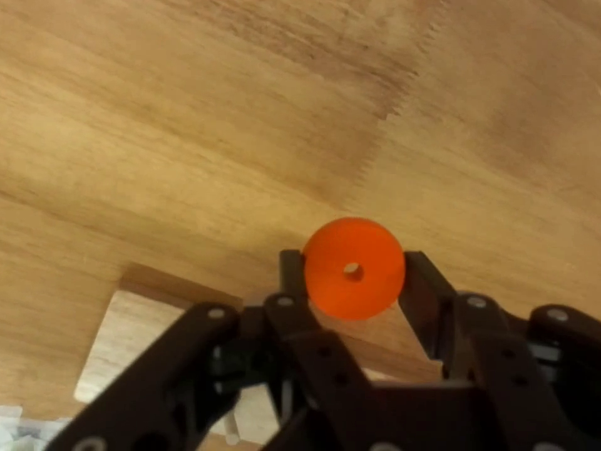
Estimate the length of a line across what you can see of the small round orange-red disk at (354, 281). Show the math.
True span ≈ 3.6 cm
Edge pixels: (351, 217), (357, 319)
Span in the image = √((357 − 351)² + (319 − 217)²) = 102 px
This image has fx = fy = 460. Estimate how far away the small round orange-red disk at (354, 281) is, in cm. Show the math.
Distance from the camera = focal length × true span / span in the image = 460 × 3.6 / 102 = 16.2 cm
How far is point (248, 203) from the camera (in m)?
0.199
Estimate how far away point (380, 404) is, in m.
0.079
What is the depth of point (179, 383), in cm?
9.4
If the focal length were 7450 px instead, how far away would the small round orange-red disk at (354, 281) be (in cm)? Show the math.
Distance from the camera = focal length × true span / span in the image = 7450 × 3.6 / 102 = 262.9 cm
